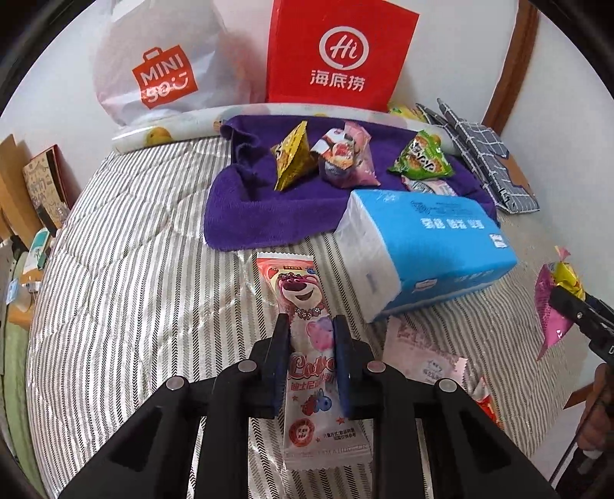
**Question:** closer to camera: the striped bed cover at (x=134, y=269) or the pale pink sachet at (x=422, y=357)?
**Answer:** The pale pink sachet.

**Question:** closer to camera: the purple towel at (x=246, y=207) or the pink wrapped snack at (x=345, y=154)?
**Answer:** The purple towel.

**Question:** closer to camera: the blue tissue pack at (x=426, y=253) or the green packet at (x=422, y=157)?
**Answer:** The blue tissue pack.

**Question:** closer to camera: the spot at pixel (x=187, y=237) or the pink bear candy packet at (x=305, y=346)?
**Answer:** The pink bear candy packet at (x=305, y=346).

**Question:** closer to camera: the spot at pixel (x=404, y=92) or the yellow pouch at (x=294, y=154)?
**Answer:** The yellow pouch at (x=294, y=154).

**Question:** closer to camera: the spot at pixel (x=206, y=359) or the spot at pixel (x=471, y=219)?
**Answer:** The spot at pixel (x=206, y=359).

